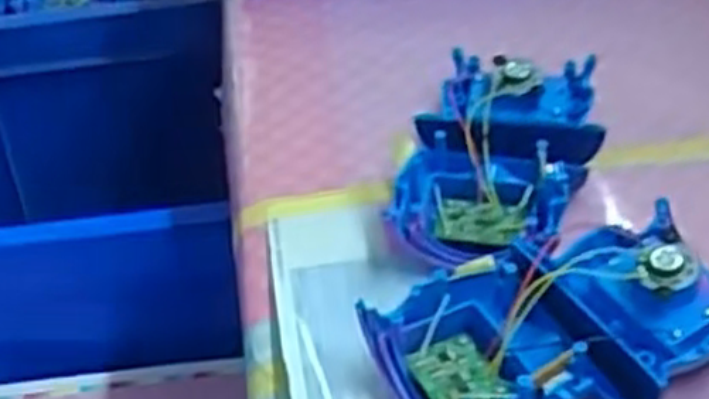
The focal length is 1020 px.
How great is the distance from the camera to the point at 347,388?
0.437 meters

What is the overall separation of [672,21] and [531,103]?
151 millimetres

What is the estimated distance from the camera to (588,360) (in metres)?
0.394

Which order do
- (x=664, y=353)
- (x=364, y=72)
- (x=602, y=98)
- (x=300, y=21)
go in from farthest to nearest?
(x=300, y=21) > (x=364, y=72) > (x=602, y=98) > (x=664, y=353)

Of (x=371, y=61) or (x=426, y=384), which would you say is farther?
(x=371, y=61)

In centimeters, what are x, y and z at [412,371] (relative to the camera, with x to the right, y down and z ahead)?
(2.4, 7.0, 42.0)

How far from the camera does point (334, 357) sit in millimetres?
453

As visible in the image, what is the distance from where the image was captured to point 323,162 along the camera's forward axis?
572 mm

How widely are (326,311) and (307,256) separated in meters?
0.038

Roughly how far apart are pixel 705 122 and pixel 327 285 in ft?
0.754

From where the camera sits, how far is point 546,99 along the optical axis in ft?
1.769

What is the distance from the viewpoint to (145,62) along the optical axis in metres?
0.837

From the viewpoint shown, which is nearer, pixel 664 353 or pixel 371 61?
pixel 664 353

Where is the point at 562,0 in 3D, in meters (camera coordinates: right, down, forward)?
(0.135, -0.129, 0.660)

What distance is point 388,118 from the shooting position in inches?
23.00

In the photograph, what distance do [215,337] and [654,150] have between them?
33.9cm

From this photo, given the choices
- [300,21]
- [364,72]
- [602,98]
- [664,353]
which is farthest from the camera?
[300,21]

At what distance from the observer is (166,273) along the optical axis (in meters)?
0.703

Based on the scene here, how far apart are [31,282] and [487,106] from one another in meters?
0.355

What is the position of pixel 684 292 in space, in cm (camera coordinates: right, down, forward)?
(13.7, 3.8, 42.1)

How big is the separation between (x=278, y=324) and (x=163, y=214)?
257mm

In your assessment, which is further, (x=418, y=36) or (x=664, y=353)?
(x=418, y=36)

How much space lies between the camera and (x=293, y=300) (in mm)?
474
